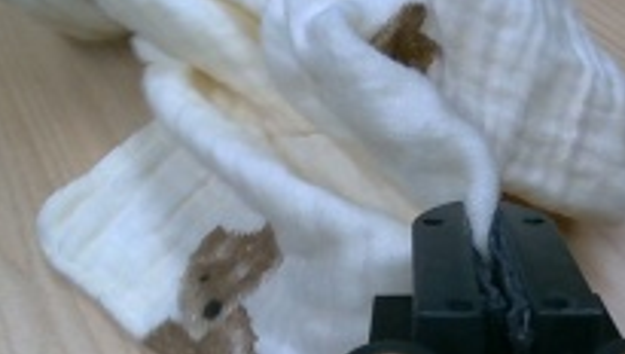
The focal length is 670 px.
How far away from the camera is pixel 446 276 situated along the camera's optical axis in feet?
0.266

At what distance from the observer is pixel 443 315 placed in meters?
0.073

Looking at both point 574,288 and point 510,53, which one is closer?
point 574,288

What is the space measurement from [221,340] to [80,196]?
0.219 ft

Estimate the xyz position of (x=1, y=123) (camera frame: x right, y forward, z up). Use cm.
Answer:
(-9.6, 22.7, 1.6)

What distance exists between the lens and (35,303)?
18.4 cm

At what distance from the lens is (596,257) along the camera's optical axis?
0.158m

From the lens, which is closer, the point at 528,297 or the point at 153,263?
the point at 528,297

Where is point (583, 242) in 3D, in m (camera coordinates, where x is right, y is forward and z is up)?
(0.070, 0.161, -0.017)

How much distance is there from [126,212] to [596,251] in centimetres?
12.6

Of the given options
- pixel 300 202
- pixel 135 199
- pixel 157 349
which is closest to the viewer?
pixel 300 202

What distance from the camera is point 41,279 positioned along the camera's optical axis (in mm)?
189

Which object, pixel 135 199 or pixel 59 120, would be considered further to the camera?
pixel 59 120

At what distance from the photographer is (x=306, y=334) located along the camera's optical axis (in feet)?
0.428

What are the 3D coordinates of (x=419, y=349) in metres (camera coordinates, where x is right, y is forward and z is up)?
(0.011, 0.068, -0.018)

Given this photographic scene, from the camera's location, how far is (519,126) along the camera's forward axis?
0.138m

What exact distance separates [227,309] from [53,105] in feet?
0.353

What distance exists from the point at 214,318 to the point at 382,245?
0.057m

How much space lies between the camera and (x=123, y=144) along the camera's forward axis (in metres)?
0.204

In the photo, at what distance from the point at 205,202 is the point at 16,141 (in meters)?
0.076

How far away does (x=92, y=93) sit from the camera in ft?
0.748

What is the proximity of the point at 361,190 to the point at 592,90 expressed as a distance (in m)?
0.057

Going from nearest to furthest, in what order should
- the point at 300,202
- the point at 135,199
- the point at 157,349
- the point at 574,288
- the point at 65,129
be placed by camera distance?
the point at 574,288 < the point at 300,202 < the point at 157,349 < the point at 135,199 < the point at 65,129
